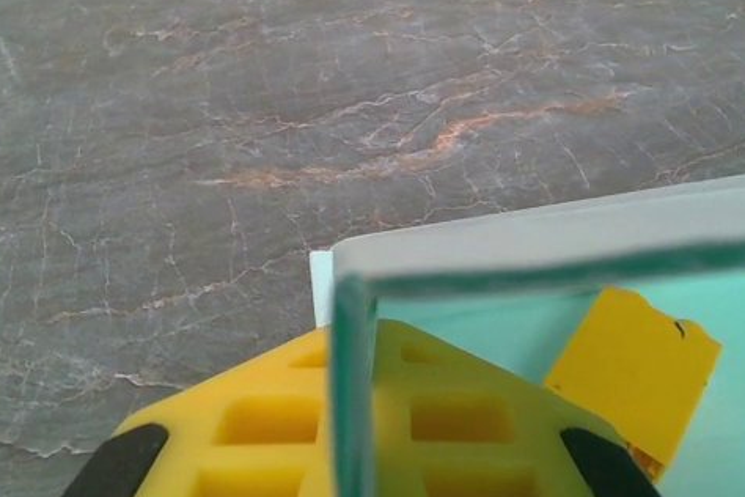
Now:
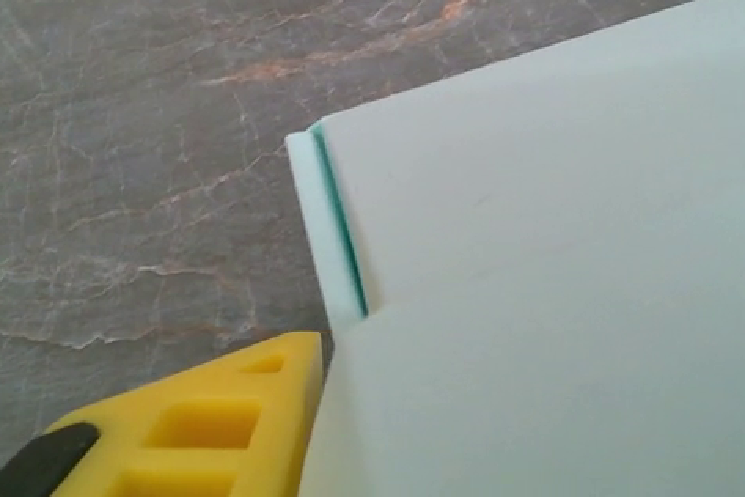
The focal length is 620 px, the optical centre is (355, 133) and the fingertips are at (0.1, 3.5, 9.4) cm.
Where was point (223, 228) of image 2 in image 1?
[203, 343]
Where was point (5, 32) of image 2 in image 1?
[8, 96]
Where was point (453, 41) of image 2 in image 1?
[443, 174]
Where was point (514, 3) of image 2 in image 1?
[504, 143]
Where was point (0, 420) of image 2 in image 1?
out of view
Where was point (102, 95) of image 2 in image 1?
[98, 179]
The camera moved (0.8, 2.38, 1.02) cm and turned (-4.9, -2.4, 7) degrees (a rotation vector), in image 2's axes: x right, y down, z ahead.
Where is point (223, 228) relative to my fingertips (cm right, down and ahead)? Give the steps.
In image 1: (203, 343)
Lens distortion: small
Corrected for the turn = (203, 343) rotated by (4.9, 2.4, -7) degrees = (256, 299)
Disparity in y = 299 − 228 = 71 px
Pixels from centre = 299 − 133 = 166 px
Depth = (focal length × move down − pixels from centre × move ahead) / disparity = (620 × 2.38 − 166 × 1.02) / 71 = (1475.6 − 169.32) / 71 = 1306.28 / 71 = 18.4 cm
Right of the camera = (x − centre x) × depth / focal length = (223 − 355) × 18.4 / 620 = -3.9 cm
Down from the camera = (y − centre y) × depth / focal length = (228 − 133) × 18.4 / 620 = 2.8 cm
From the fingertips = (right, down, depth) − fingertips = (-3.9, 2.8, 18.4) − (0.1, 3.5, 9.4) = (-4.0, -0.7, 9.0) cm
Between the fingers? no
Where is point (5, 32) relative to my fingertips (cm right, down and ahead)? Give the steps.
In image 1: (8, 96)
Lens distortion: small
Corrected for the turn = (8, 96) rotated by (4.9, 2.4, -7) degrees = (34, 84)
Disparity in y = 84 − 32 = 52 px
Pixels from centre = 84 − 133 = -49 px
Depth = (focal length × move down − pixels from centre × move ahead) / disparity = (620 × 2.38 − (-49) × 1.02) / 52 = (1475.6 − (-49.98)) / 52 = 1525.58 / 52 = 29.3 cm
Right of the camera ≈ -16.7 cm
Down from the camera ≈ -4.9 cm
From the fingertips = (right, down, depth) − fingertips = (-16.7, -4.9, 29.3) − (0.1, 3.5, 9.4) = (-16.8, -8.4, 19.9) cm
Between the fingers? no
